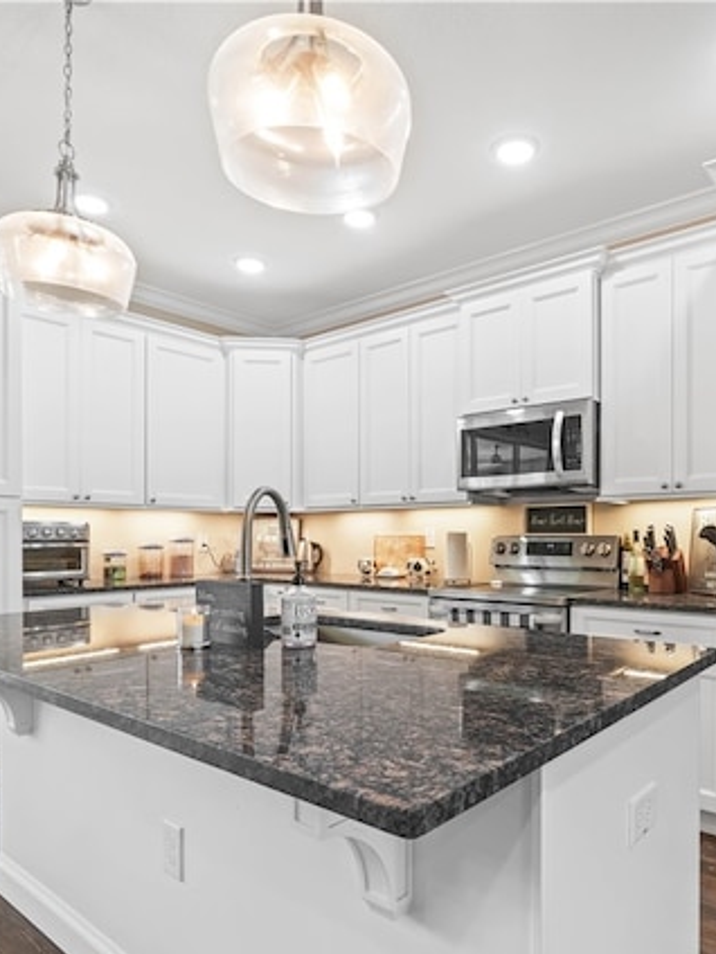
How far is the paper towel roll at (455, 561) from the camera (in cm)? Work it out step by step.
Opposite edges: (457, 531), (457, 584)
True size: about 33.5 cm
Apparent size = 584 - 531 = 53 px
Focal length: about 690 px
Depth = focal length * true size / apparent size = 690 * 33.5 / 53 = 436.1 cm
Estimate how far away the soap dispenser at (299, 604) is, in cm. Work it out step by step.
Opposite edges: (299, 561), (299, 648)
True size: about 20.9 cm
Apparent size = 648 - 561 = 87 px
Depth = focal length * true size / apparent size = 690 * 20.9 / 87 = 165.8 cm
